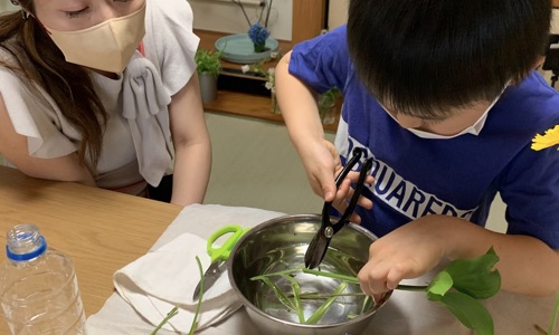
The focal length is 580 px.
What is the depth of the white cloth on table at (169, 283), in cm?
76.8
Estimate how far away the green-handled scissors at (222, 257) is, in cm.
79.5
